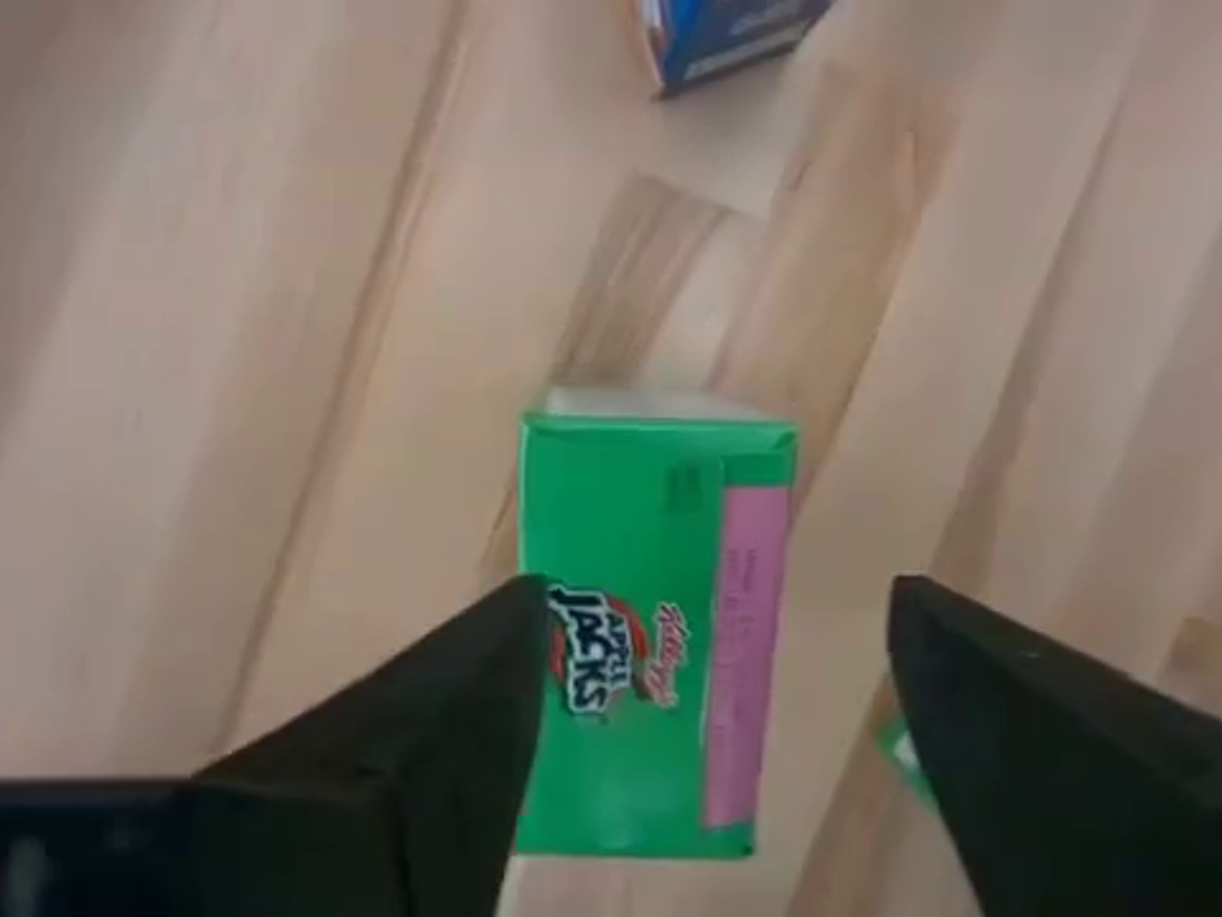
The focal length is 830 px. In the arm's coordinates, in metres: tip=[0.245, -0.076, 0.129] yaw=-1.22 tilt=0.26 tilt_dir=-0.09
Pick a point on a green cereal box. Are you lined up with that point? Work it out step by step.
Green cereal box: at (653, 469)
Going straight down, the gripper lands at: (695, 571)
Error right in the picture ≈ -0.007 m
Error up in the picture ≈ 0.016 m
Picture right, in the arm's axes = (cos(yaw), sin(yaw)) = (cos(-1.22), sin(-1.22)) = (0.344, -0.939)
Picture up, in the arm's axes = (-sin(yaw), cos(yaw)) = (0.939, 0.344)
Move = error right × picture right + error up × picture up = -0.007 × (0.344, -0.939) + 0.016 × (0.939, 0.344) = (0.013, 0.012) m
Target = tip + move = (0.245, -0.076) + (0.013, 0.012) = (0.258, -0.064) m
Distance to move = √(0.013² + 0.012²) = 0.018 m
Lined up (within 0.02 m)? 0.018 < 0.02, so yes
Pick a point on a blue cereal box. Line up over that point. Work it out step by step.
Blue cereal box: at (693, 49)
Going straight down, the gripper lands at: (695, 571)
Error right in the picture ≈ 0.013 m
Error up in the picture ≈ 0.108 m
Picture right, in the arm's axes = (cos(yaw), sin(yaw)) = (cos(-1.22), sin(-1.22)) = (0.344, -0.939)
Picture up, in the arm's axes = (-sin(yaw), cos(yaw)) = (0.939, 0.344)
Move = error right × picture right + error up × picture up = 0.013 × (0.344, -0.939) + 0.108 × (0.939, 0.344) = (0.106, 0.025) m
Target = tip + move = (0.245, -0.076) + (0.106, 0.025) = (0.351, -0.051) m
Distance to move = √(0.106² + 0.025²) = 0.109 m
Lined up before moving (within 0.02 m)? 0.109 ≥ 0.02, so no
